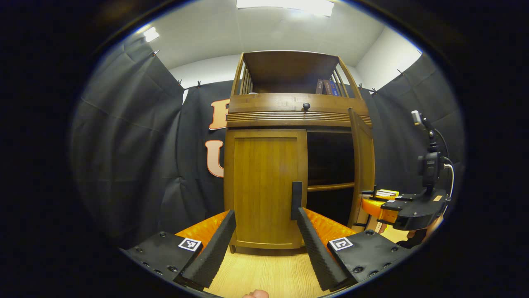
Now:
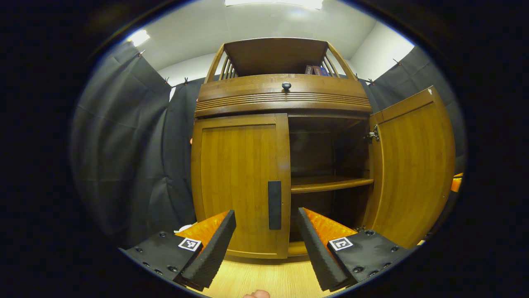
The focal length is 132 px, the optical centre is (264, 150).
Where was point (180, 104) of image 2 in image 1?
[193, 107]
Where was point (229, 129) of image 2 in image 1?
[259, 140]
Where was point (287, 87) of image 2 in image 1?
[307, 107]
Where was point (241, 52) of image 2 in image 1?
[259, 63]
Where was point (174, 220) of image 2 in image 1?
[186, 219]
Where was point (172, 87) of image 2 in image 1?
[184, 89]
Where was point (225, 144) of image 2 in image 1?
[255, 152]
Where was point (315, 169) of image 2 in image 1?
[322, 173]
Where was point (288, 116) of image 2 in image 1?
[307, 132]
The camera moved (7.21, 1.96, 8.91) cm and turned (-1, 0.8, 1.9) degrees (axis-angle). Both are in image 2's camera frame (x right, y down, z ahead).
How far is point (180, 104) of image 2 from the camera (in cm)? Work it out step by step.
Match in image 1: (193, 107)
Lens distortion: too large to triangulate
Estimated depth ≈ 96.9 cm
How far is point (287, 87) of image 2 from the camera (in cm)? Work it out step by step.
Match in image 1: (307, 107)
Lens distortion: too large to triangulate
Estimated depth ≈ 33.7 cm
